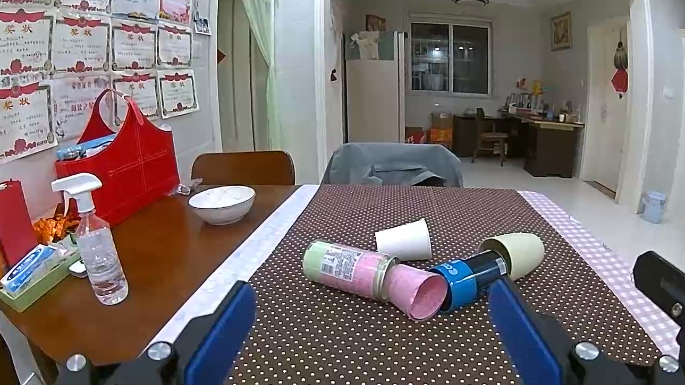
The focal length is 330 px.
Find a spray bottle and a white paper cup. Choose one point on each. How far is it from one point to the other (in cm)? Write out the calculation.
Spray bottle: at (94, 238), depth ≈ 37.3 cm
White paper cup: at (410, 238), depth ≈ 52.9 cm
Difference across the image ≈ 49.4 cm
Depth difference = 52.9 − 37.3 = 15.6 cm
Straight-line distance = √(difference across the image² + depth difference²) = √(49.4² + 15.6²) = 51.8 cm
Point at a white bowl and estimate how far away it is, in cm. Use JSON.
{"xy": [203, 205], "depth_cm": 74.0}
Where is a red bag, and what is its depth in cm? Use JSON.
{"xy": [135, 169], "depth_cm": 76.0}
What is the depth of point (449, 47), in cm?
473.0
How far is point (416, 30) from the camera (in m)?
4.675
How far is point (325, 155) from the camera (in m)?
2.634
